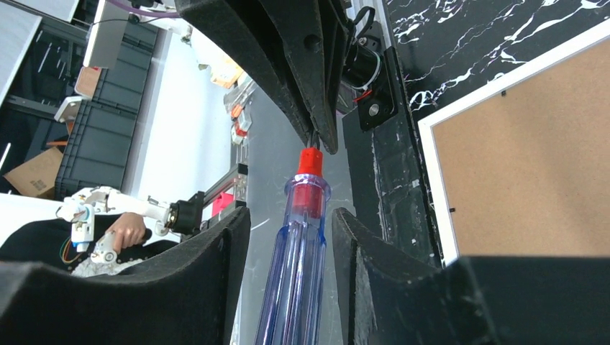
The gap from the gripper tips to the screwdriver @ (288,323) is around 51 mm.
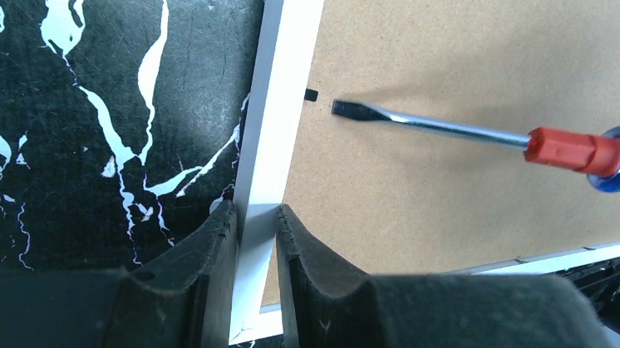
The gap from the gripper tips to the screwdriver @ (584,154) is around 122 mm.
